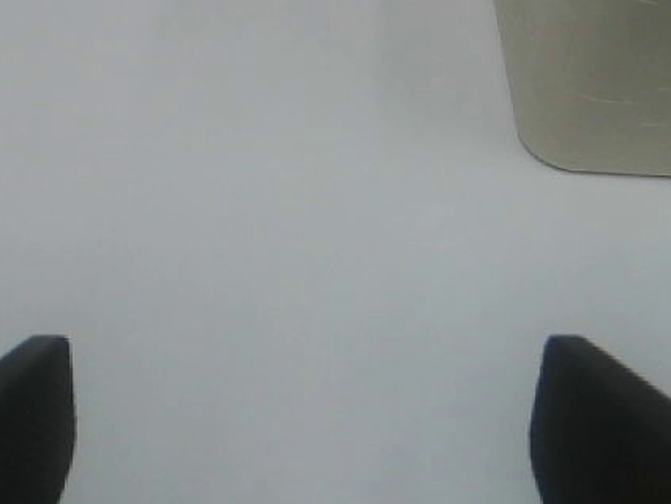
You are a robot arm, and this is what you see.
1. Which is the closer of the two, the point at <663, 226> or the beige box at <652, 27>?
It looks like the beige box at <652, 27> is nearer.
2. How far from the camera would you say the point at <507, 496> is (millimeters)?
Around 357 millimeters.
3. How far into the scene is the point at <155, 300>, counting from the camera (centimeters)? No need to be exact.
The camera is 40 centimeters from the point at <155, 300>.
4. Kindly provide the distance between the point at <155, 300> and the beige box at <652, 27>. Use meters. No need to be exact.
The distance is about 0.28 meters.
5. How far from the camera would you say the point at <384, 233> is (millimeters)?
Approximately 435 millimeters.
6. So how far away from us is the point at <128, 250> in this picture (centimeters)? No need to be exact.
About 42 centimeters.
